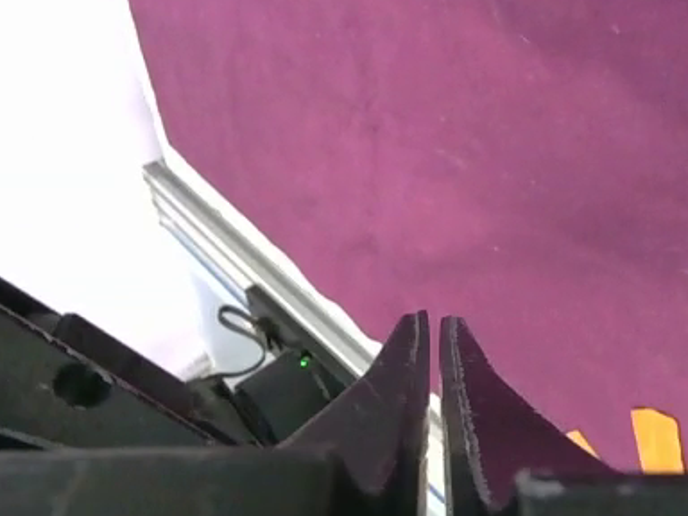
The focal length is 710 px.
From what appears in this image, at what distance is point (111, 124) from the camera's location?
689 millimetres

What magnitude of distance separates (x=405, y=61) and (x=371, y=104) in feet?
0.137

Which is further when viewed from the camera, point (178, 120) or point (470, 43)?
point (178, 120)

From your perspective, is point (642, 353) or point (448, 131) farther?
point (448, 131)

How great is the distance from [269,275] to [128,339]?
32.4 cm

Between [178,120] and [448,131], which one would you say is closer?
[448,131]

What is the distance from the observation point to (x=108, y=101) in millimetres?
673

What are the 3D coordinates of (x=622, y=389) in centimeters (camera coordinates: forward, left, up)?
(28.6, -11.7, -5.6)

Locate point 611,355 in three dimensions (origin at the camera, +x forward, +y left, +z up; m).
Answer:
(0.282, -0.111, -0.041)

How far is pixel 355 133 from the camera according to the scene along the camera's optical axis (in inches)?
14.34

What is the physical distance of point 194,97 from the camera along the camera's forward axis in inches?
20.76

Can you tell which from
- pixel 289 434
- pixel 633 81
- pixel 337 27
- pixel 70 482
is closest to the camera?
pixel 70 482

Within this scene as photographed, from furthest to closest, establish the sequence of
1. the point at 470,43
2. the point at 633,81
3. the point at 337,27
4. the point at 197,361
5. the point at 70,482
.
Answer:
the point at 197,361 → the point at 337,27 → the point at 470,43 → the point at 633,81 → the point at 70,482

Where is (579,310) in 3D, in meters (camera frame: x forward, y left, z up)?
(0.285, -0.098, -0.022)

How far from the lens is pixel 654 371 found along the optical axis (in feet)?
0.870

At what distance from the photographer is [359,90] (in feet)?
1.126

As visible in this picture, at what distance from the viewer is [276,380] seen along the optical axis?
1.812 feet

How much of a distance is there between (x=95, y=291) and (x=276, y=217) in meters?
0.355

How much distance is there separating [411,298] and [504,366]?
0.237 ft

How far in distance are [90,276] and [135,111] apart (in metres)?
0.187

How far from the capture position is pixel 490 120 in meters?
0.274

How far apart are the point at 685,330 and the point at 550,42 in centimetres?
11.4

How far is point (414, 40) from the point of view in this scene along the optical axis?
0.289 m
